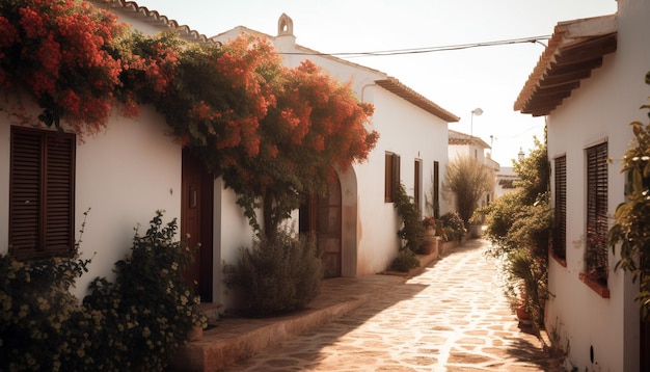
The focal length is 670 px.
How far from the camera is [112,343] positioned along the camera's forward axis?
6102 millimetres

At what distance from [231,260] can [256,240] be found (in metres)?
0.74

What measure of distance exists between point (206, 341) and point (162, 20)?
4.32 m

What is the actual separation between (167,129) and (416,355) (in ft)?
13.7

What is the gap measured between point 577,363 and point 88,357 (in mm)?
4972

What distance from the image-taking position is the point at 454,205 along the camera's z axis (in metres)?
26.2

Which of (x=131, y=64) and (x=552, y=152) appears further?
(x=552, y=152)

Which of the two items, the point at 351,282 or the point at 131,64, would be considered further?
the point at 351,282

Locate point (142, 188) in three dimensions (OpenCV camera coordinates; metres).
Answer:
(-2.09, 0.03, 7.65)

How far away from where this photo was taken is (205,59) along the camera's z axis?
25.1 ft

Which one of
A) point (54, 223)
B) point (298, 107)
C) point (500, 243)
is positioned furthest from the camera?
point (500, 243)

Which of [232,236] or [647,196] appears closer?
[647,196]

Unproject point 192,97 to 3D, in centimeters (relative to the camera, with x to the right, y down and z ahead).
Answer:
(-149, -100, 752)

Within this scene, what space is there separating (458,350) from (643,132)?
19.4 feet

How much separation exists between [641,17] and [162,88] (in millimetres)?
4656

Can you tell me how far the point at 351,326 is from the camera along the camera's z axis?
10148 millimetres

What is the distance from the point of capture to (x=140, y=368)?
6.56m

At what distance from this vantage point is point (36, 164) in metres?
6.14

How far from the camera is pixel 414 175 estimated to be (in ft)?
67.3

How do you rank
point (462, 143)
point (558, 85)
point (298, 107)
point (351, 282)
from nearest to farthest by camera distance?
1. point (558, 85)
2. point (298, 107)
3. point (351, 282)
4. point (462, 143)

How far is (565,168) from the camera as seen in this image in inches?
352

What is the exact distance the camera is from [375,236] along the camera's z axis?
630 inches

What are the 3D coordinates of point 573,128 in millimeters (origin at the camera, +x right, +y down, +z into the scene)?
(2902, -673, 7770)
